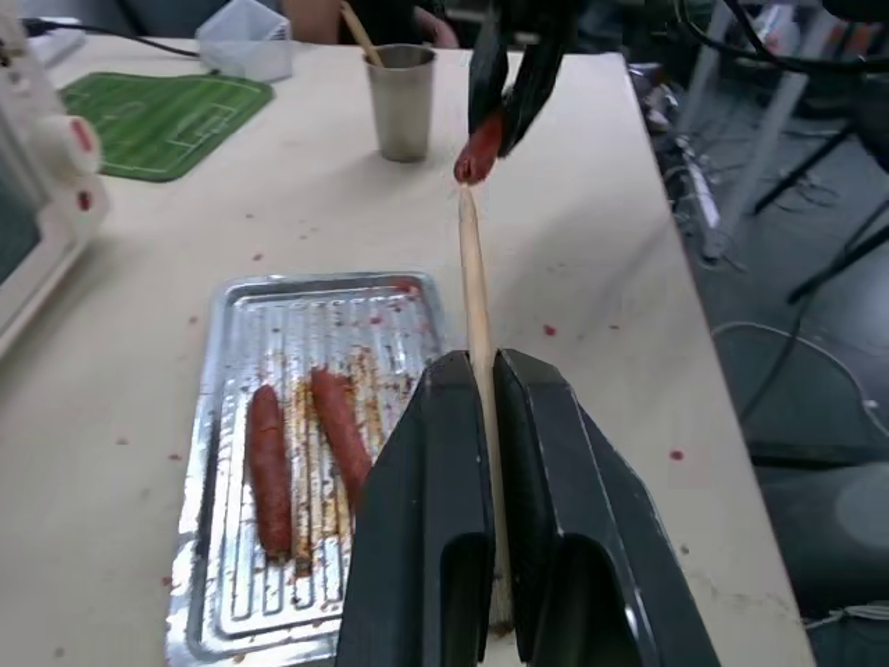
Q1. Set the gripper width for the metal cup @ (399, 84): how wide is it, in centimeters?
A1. Best guess: 5.1 cm.

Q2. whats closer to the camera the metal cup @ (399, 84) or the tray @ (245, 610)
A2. The tray, it seems.

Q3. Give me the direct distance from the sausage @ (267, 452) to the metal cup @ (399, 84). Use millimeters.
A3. Around 337 mm.

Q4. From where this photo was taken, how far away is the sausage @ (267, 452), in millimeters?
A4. It's 257 mm away.

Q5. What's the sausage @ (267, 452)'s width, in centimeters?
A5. Best guess: 1.7 cm.

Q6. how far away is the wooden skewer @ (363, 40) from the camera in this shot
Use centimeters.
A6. Its depth is about 46.7 cm.

